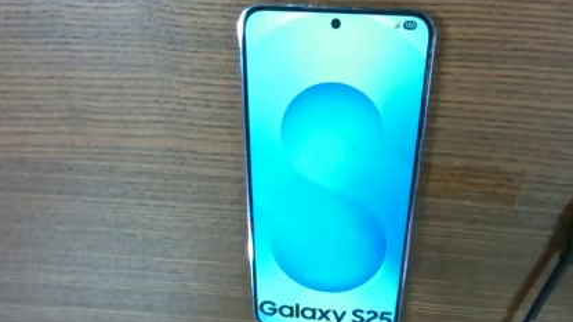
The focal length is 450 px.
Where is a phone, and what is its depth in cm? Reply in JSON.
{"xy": [337, 64], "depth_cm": 16.5}
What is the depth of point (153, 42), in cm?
17.5
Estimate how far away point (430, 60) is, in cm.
16.2
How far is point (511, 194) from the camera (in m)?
0.19
